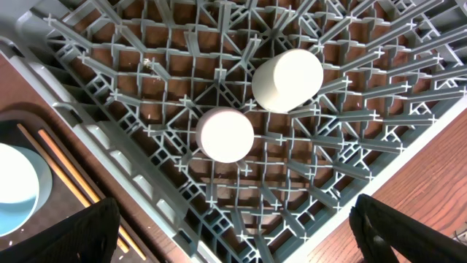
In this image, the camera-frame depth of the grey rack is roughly 34.4 cm.
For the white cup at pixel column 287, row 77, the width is 6.0 cm.
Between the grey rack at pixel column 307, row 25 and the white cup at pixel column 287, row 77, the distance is 13.7 cm.
